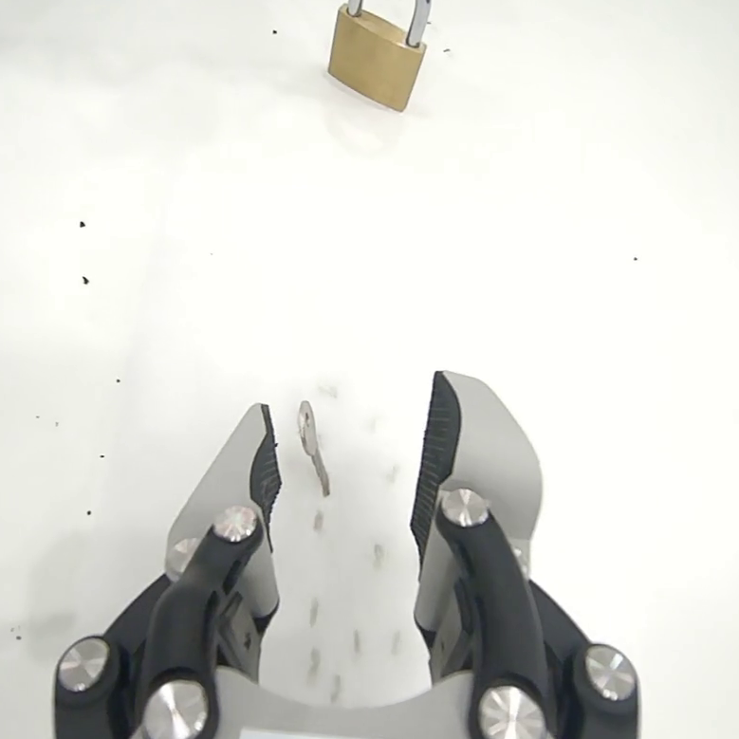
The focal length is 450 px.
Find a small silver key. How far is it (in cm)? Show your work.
Pixel: (310, 446)
Edges: (301, 402), (323, 495)
Apparent size = √((323 − 301)² + (495 − 402)²) = 96 px
Actual size ≈ 3.6 cm
Depth = focal length × actual size ÷ apparent size = 450 × 3.6 ÷ 96 = 16.9 cm
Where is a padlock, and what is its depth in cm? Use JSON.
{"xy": [384, 50], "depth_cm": 20.7}
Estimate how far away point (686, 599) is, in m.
0.179
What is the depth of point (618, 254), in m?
0.228
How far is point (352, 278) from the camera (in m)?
0.199
